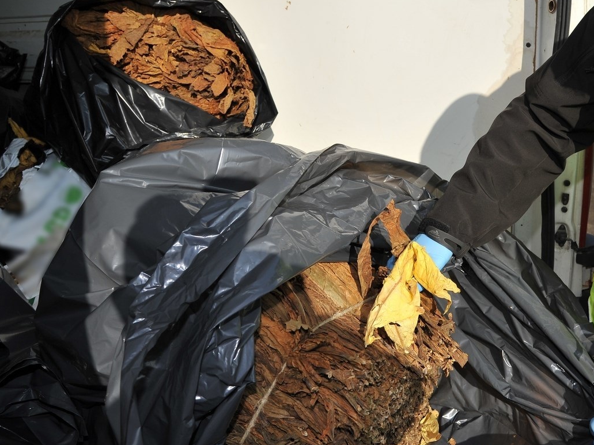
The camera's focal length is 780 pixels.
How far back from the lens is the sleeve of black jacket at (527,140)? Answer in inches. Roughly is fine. 55 inches
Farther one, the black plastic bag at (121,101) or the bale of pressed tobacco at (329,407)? the black plastic bag
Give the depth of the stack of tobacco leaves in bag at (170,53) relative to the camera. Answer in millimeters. 1768 millimeters
